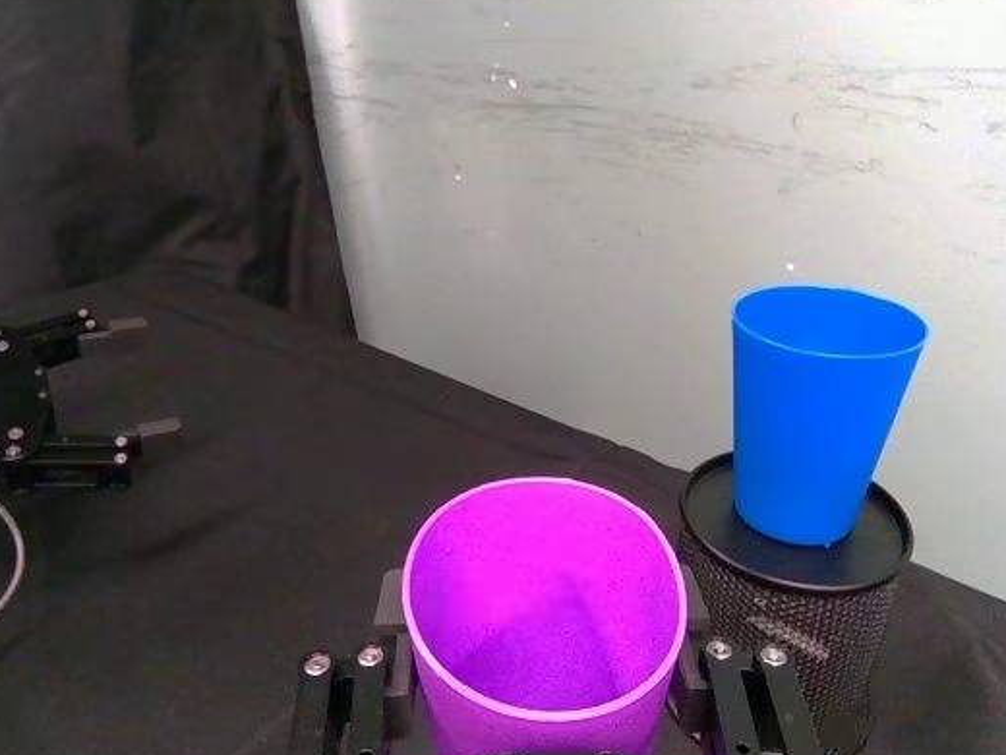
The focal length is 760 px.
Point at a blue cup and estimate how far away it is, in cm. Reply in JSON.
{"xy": [807, 459], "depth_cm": 25.9}
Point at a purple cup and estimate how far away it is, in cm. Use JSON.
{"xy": [542, 585], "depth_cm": 16.3}
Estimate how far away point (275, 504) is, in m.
0.466
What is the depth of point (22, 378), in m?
0.359
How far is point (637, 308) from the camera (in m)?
0.831
